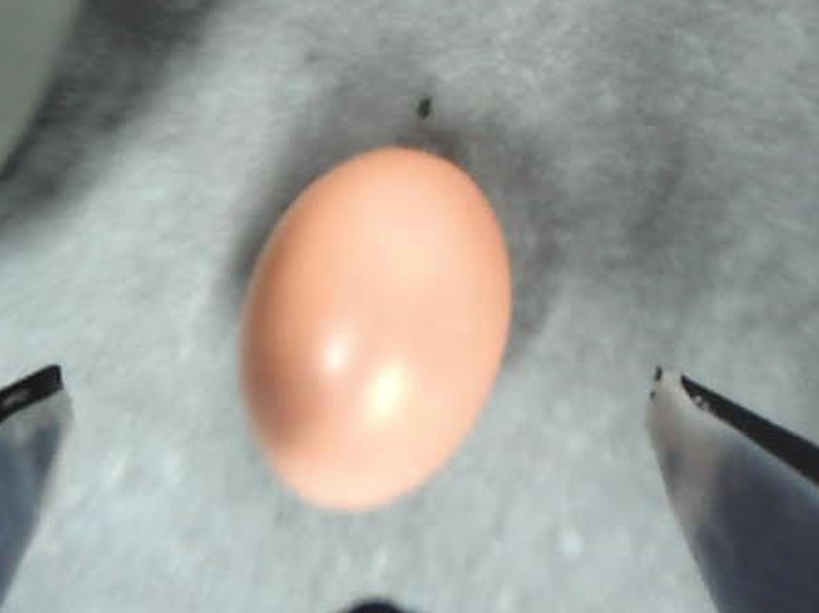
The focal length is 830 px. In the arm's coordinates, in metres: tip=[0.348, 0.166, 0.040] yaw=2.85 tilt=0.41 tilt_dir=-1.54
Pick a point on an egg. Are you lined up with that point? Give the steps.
Egg: at (378, 328)
Where the gripper would land: (362, 388)
Gap right in the picture ≈ 0.003 m
Gap up in the picture ≈ 0.009 m
Picture right, in the arm's axes = (cos(yaw), sin(yaw)) = (cos(2.85), sin(2.85)) = (-0.958, 0.287)
Picture up, in the arm's axes = (-sin(yaw), cos(yaw)) = (-0.287, -0.958)
Move = gap right · picture right + gap up · picture up = 0.003 · (-0.958, 0.287) + 0.009 · (-0.287, -0.958) = (-0.005, -0.008) m
Goal = tip + move = (0.348, 0.166) + (-0.005, -0.008) = (0.343, 0.158) m
Length of the move = √((-0.005)² + (-0.008)²) = 0.009 m
Lined up (within 0.02 m)? 0.009 < 0.02, so yes
